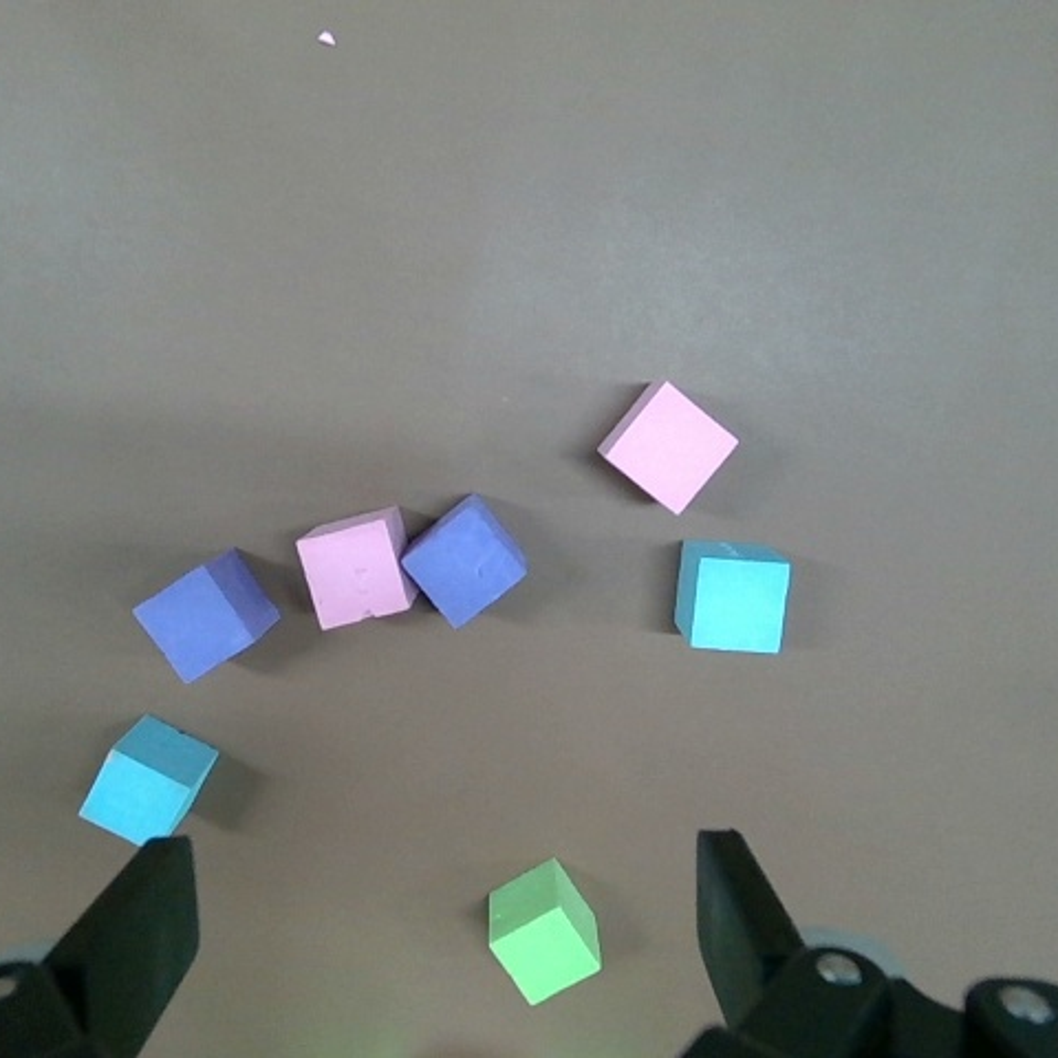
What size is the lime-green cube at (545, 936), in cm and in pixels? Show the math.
True size ~ 8.3 cm
Endpoints: (512, 879), (572, 984)
Size in the image = sqrt((572 - 512)**2 + (984 - 879)**2) = 121 px
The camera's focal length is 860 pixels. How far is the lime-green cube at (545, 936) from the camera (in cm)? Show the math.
Depth = focal length * true size / size in the image = 860 * 8.3 / 121 = 59.0 cm
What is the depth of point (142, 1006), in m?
0.127
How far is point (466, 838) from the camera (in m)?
0.650
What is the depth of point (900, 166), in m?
0.549
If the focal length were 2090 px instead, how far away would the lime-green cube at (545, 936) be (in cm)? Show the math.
Depth = focal length * true size / size in the image = 2090 * 8.3 / 121 = 143.4 cm
